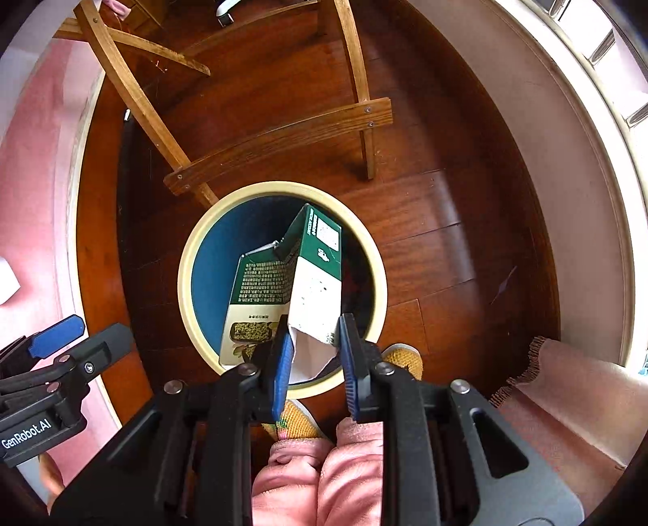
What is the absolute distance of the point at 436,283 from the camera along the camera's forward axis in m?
0.469

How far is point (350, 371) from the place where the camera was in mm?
83

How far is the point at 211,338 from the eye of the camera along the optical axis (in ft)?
0.940

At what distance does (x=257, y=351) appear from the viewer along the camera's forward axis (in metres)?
0.095

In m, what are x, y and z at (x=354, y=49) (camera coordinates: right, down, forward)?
(0.053, -0.290, 0.262)

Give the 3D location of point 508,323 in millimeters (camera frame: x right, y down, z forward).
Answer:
(440, 158, 435)

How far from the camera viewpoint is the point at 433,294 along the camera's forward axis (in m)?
0.469

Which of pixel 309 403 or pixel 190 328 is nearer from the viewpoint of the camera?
pixel 190 328

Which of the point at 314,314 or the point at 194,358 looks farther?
the point at 194,358

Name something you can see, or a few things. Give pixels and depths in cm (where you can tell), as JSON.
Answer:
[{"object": "green-and-white box", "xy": [279, 283], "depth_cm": 14.6}, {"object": "pinkish fringed cloth", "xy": [575, 404]}]

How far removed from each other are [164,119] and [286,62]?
0.425 metres

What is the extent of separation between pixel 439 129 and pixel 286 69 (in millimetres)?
438

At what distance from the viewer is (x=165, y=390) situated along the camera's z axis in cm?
6.3

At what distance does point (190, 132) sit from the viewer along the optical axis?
0.586 metres

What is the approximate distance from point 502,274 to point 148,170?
0.987m

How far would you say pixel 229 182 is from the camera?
0.549 meters

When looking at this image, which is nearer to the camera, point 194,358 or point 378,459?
point 378,459

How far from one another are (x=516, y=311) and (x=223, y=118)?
0.884m
